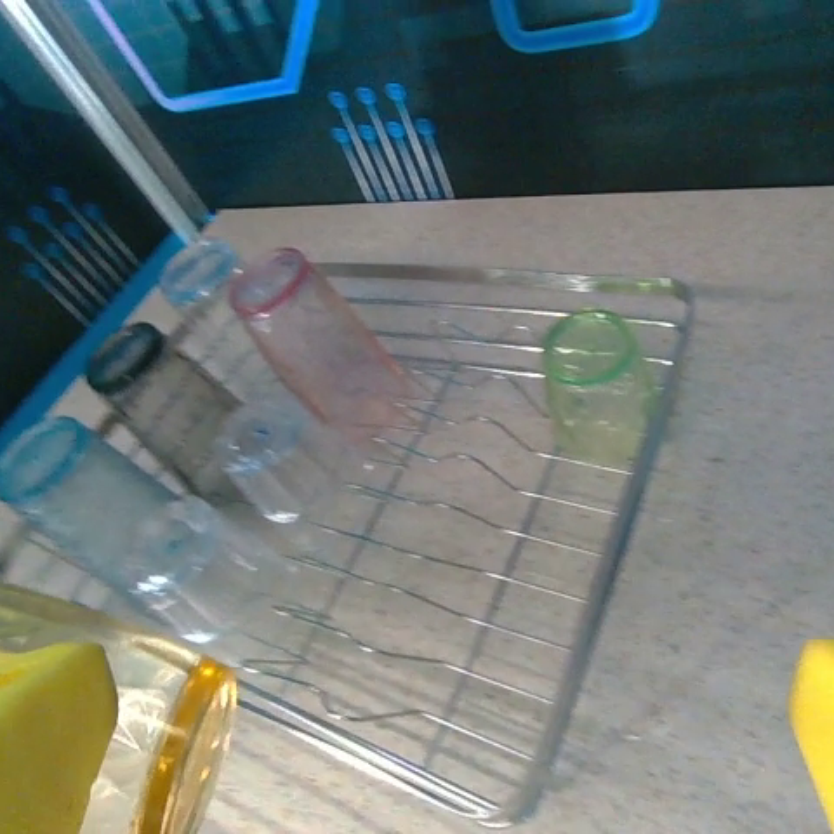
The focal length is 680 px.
> Were this image turned on its side clockwise, would the smoky grey tumbler near (160, 384) be shown above or below the red-pink tumbler near (315, 341)?
Above.
> Suppose a grasp at the current spot misses the smoky grey tumbler near (160, 384). Seen from the camera, which side of the empty grasp is the smoky grey tumbler near (160, 384) on, left or right?
Left.
> Reading this photo left to right like a line of text, which comes first, the red-pink tumbler near (315, 341) or the blue tumbler near (82, 496)?
The blue tumbler.
> Treating the image as a 2D array with row 0 at the bottom, is the red-pink tumbler near (315, 341) in a higher-numbered row than the blue tumbler near (82, 496)?
Yes.
> If a vertical line through the gripper splits the frame and I delete the piece lacking the blue tumbler near (82, 496), is it the left or right piece that gets deleted?
Right.
